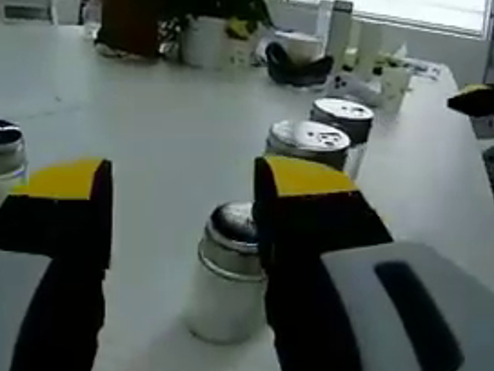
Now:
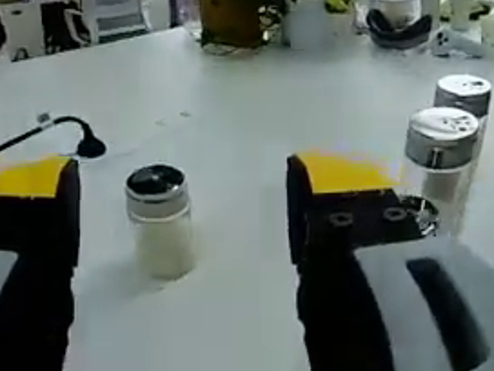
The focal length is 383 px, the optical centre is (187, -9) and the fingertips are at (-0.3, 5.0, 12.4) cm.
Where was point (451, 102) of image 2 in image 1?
[326, 121]
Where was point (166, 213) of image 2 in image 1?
out of view
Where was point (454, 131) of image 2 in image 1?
[319, 144]
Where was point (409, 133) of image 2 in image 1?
[269, 140]
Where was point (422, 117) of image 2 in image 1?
[285, 126]
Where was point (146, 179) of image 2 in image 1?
out of view
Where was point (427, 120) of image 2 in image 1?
[290, 129]
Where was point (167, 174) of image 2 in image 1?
[5, 130]
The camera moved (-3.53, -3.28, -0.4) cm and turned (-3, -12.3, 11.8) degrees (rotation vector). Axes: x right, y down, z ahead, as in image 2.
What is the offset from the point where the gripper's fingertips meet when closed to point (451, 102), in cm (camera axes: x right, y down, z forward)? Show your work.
Same point in image 1: (326, 121)
Lens distortion: too large to triangulate
Estimated depth ≈ 24.8 cm
Right of the camera ≈ 21.6 cm
Down from the camera ≈ 9.1 cm
From the fingertips = (right, down, depth) - fingertips = (21.6, 9.1, 24.8) - (-0.3, 5.0, 12.4) = (21.9, 4.1, 12.4) cm
Would closing now pinch that exact spot? no
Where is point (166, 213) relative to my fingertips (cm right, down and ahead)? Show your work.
Same point in image 1: out of view, so can't triangulate
Estimated depth ≈ 22.7 cm
Right of the camera ≈ -1.4 cm
Down from the camera ≈ 15.0 cm
From the fingertips = (right, down, depth) - fingertips = (-1.4, 15.0, 22.7) - (-0.3, 5.0, 12.4) = (-1.1, 10.0, 10.3) cm
Would closing now pinch that exact spot? no
